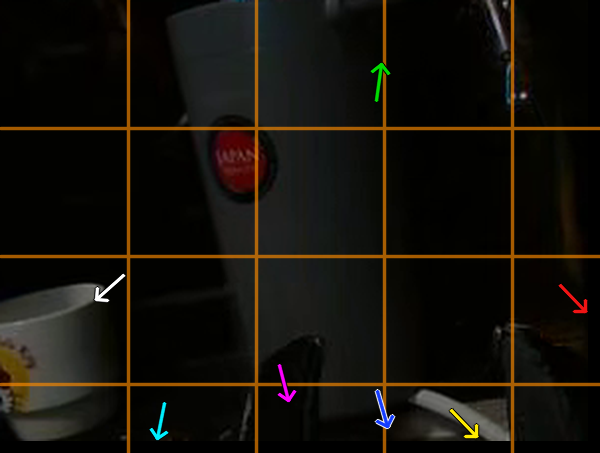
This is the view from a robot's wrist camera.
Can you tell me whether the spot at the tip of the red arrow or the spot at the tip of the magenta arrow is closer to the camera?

It's the spot at the tip of the magenta arrow.

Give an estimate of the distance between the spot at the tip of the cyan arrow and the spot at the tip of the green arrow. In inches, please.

That's roughly 10.0 in.

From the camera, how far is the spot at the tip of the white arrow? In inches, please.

About 20.2 in from the camera.

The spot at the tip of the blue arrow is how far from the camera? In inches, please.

The depth is 18.4 in.

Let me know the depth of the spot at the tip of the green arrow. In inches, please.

About 17.2 in from the camera.

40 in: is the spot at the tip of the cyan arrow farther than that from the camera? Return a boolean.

False

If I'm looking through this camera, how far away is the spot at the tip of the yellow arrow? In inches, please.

It's 18.3 in away.

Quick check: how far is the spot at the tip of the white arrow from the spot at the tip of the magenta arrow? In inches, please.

Straight line: 17.5 in.

